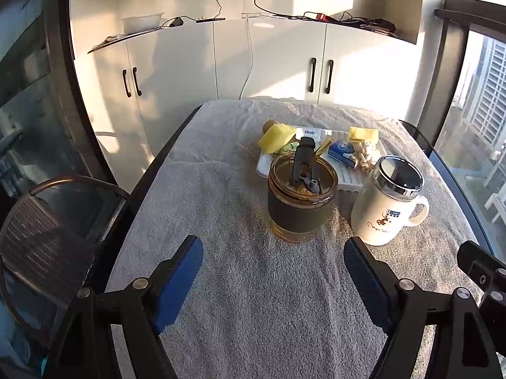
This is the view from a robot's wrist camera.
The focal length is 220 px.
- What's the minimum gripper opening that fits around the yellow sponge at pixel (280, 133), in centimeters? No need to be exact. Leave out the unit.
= 4
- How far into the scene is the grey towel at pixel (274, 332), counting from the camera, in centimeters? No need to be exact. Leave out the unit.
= 22
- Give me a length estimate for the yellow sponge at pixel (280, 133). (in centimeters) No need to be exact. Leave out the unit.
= 7
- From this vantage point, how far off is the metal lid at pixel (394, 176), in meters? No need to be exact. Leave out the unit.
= 0.26
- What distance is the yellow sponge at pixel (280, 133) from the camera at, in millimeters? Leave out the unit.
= 388
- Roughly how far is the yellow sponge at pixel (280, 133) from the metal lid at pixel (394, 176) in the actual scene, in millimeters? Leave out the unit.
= 212
